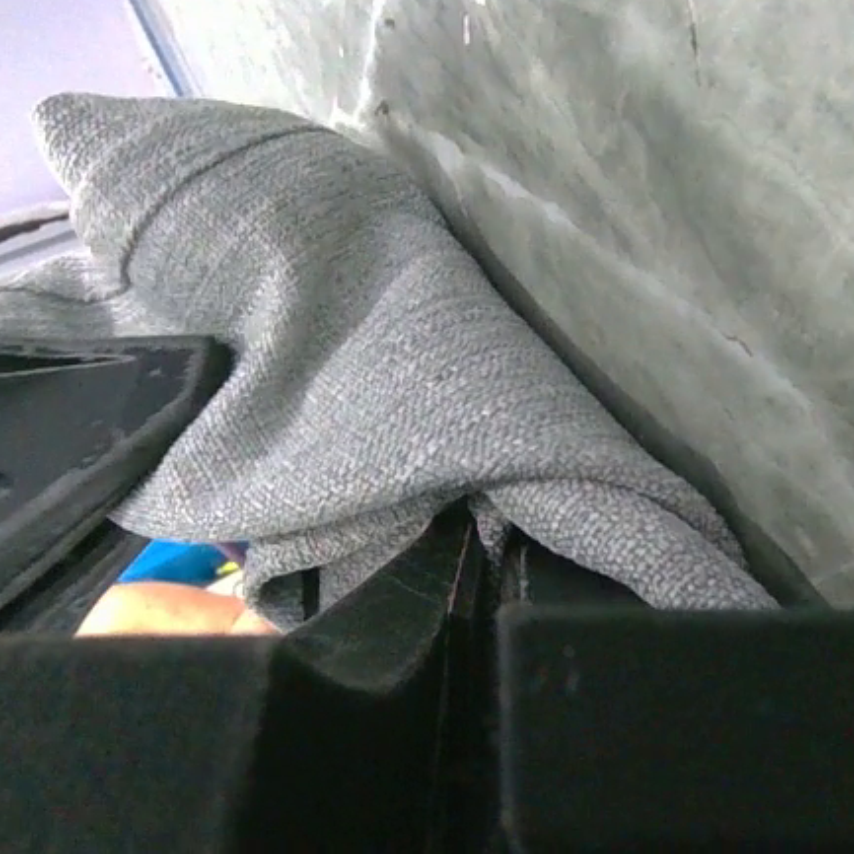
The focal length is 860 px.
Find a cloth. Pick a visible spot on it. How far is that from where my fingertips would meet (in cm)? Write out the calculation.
Where the fingertips would meet: pixel (515, 484), depth: about 14.9 cm
Cloth: pixel (395, 409), depth: about 11.3 cm
Forward = object depth - fingertip depth = 11.3 - 14.9 = -3.6 cm
Right of the fingertips: about -1.4 cm
Down from the fingertips: about -1.4 cm
Distance = sqrt(forward^2 + right^2 + down^2) = sqrt((-3.6)^2 + (-1.4)^2 + (-1.4)^2) = 4.1 cm
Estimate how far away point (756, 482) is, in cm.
9.2
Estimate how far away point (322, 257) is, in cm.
12.9
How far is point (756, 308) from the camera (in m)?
0.078
